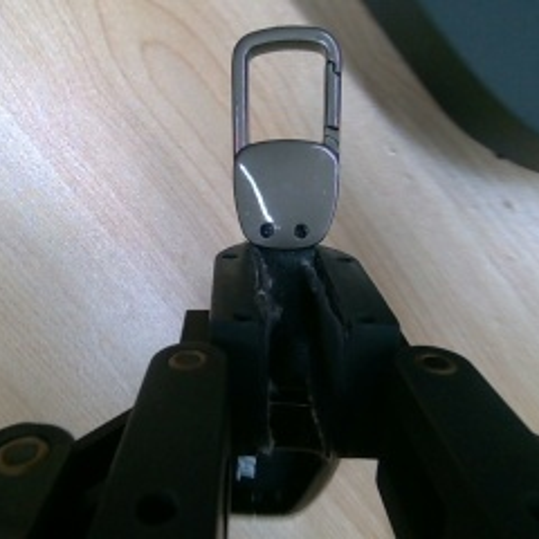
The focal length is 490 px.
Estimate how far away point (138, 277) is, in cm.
15.7
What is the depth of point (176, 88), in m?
0.147
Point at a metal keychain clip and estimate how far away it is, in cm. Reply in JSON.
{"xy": [284, 169], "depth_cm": 7.6}
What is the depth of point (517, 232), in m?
0.153
